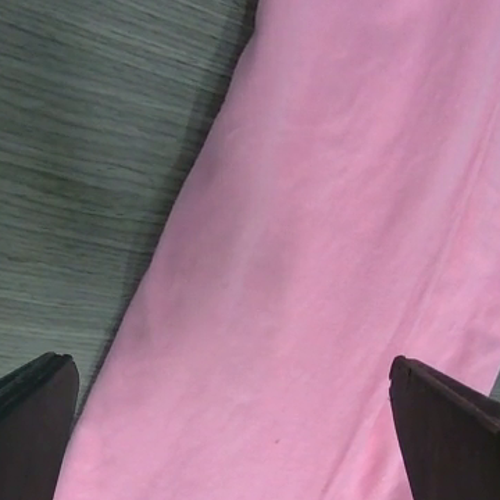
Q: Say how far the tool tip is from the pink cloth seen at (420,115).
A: 13.8 centimeters
